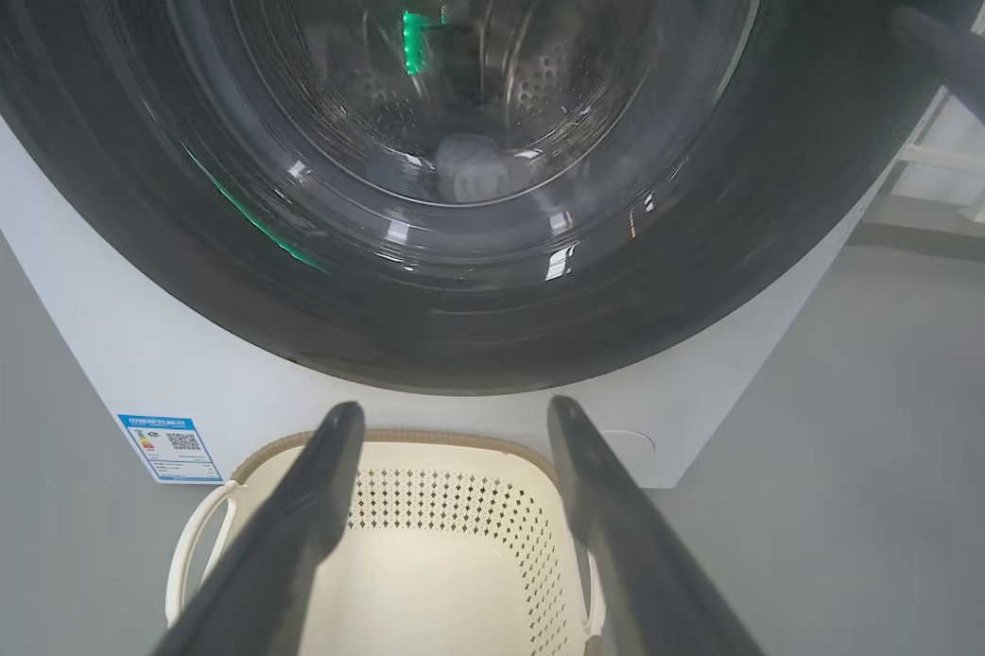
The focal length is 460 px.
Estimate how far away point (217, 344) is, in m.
0.35
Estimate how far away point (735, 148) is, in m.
0.25
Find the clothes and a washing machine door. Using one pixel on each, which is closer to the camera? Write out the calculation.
Clothes: pixel (469, 169), depth ≈ 30.7 cm
Washing machine door: pixel (147, 237), depth ≈ 26.2 cm
Compare the depths: 26.2 < 30.7
Closer to the camera: washing machine door
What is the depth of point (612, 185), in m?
0.30
